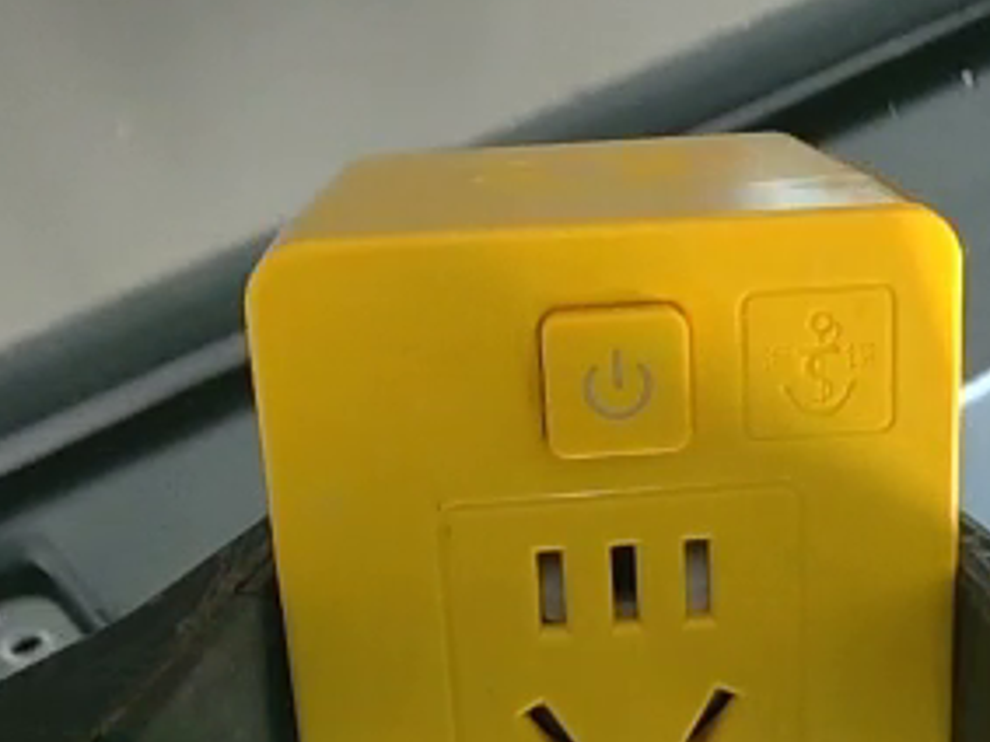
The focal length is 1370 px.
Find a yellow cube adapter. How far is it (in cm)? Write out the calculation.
Pixel: (613, 407)
Edges: (275, 525), (955, 470)
Span in the image = √((955 - 275)² + (525 - 470)²) = 682 px
True span ≈ 5.8 cm
Depth = focal length × true span / span in the image = 1370 × 5.8 / 682 = 11.7 cm
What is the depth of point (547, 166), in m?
0.141
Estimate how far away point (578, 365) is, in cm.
11.2
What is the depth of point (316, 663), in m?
0.117
